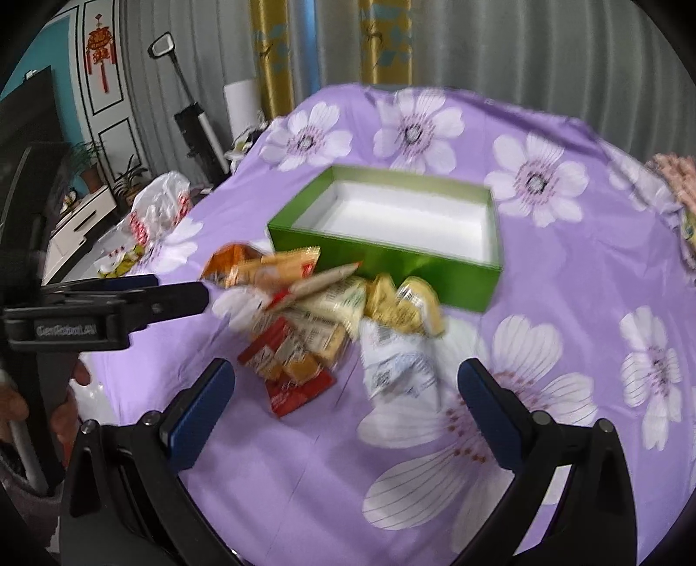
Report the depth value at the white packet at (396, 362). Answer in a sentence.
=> The distance between the lens and the white packet at (396, 362) is 0.195 m.
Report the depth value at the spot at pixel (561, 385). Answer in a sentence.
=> The distance between the lens and the spot at pixel (561, 385) is 0.201 m.
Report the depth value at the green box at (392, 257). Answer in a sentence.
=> The distance between the lens and the green box at (392, 257) is 0.271 m.
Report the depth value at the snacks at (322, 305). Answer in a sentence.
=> The distance between the lens and the snacks at (322, 305) is 0.246 m.
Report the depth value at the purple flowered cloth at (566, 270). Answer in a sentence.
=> The distance between the lens and the purple flowered cloth at (566, 270) is 0.312 m.
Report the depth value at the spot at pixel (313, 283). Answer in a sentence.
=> The distance between the lens and the spot at pixel (313, 283) is 0.240 m.
